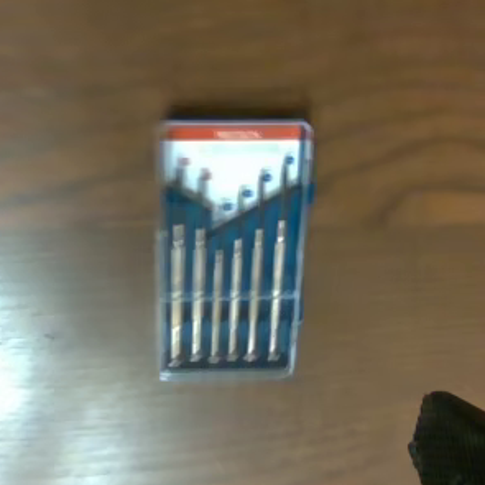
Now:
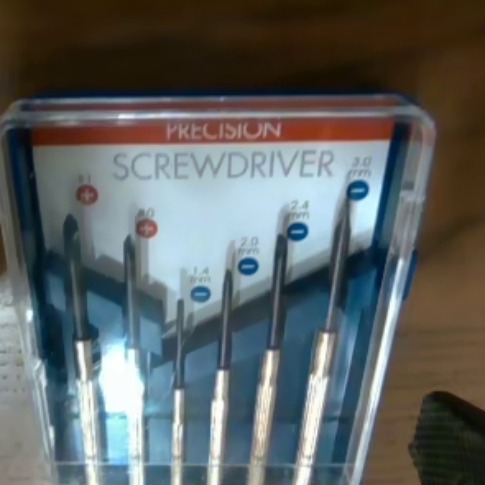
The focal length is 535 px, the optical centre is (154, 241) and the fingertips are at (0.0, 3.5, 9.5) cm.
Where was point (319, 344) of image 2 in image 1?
[279, 226]
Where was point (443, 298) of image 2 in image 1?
[328, 212]
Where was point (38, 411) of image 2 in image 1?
[159, 256]
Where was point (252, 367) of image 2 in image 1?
[251, 238]
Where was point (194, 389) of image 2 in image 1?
[226, 249]
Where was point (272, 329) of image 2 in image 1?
[258, 221]
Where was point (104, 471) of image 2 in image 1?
[185, 291]
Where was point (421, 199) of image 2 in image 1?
[313, 164]
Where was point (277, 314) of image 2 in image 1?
[260, 214]
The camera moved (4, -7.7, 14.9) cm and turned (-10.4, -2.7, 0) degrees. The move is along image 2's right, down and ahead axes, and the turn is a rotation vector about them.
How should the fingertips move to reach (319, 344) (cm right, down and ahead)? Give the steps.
Match in image 1: (279, 226)
Lens distortion: small
Corrected for the turn = (279, 226) rotated by (10.4, 2.7, 0) degrees = (309, 126)
Shift in y = 126 - 344 = -218 px
Pixels from centre = 126 - 241 = -115 px
Depth = (focal length × move down - pixels from centre × move ahead) / shift = (535 × (-7.7) - (-115) × 14.9) / (-218) = (-4119.5 - (-1713.5)) / (-218) = -2406 / (-218) = 11.0 cm
Right of the camera = (x - centre x) × depth / focal length = (319 - 154) × 11.0 / 535 = 3.4 cm
Down from the camera = (y - centre y) × depth / focal length = (344 - 241) × 11.0 / 535 = 2.1 cm
From the fingertips = (right, down, depth) - fingertips = (3.4, 2.1, 11.0) - (0.0, 3.5, 9.5) = (3.4, -1.4, 1.5) cm
Between the fingers? no
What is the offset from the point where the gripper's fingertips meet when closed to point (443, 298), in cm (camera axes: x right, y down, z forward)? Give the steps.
Match in image 1: (328, 212)
Lens distortion: small
Corrected for the turn = (328, 212) rotated by (10.4, 2.7, 0) degrees = (362, 111)
Shift in y = 111 - 298 = -187 px
Pixels from centre = 111 - 241 = -130 px
Depth = (focal length × move down - pixels from centre × move ahead) / shift = (535 × (-7.7) - (-130) × 14.9) / (-187) = (-4119.5 - (-1937)) / (-187) = -2182.5 / (-187) = 11.7 cm
Right of the camera = (x - centre x) × depth / focal length = (443 - 154) × 11.7 / 535 = 6.3 cm
Down from the camera = (y - centre y) × depth / focal length = (298 - 241) × 11.7 / 535 = 1.2 cm
From the fingertips = (right, down, depth) - fingertips = (6.3, 1.2, 11.7) - (0.0, 3.5, 9.5) = (6.3, -2.3, 2.2) cm
Between the fingers? no
